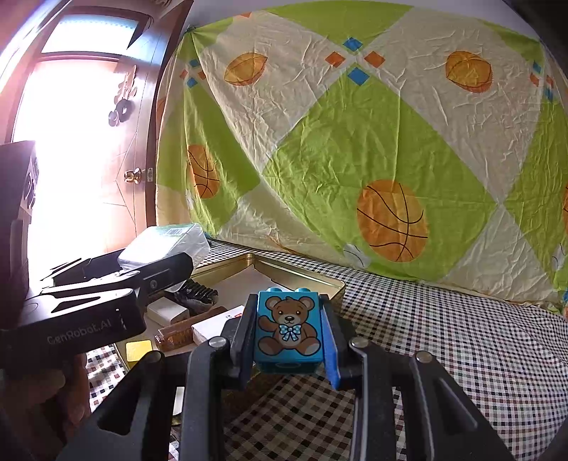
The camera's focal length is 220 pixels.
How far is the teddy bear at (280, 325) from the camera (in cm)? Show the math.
Physical size: about 2.5 cm
Opposite edges: (258, 325), (312, 326)
Apparent size = sqrt((312 - 258)^2 + (326 - 325)^2) = 54 px
Depth = focal length * physical size / apparent size = 220 * 2.5 / 54 = 10.2 cm
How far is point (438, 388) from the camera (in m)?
0.048
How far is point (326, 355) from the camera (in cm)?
8.1
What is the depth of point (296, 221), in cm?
50.6
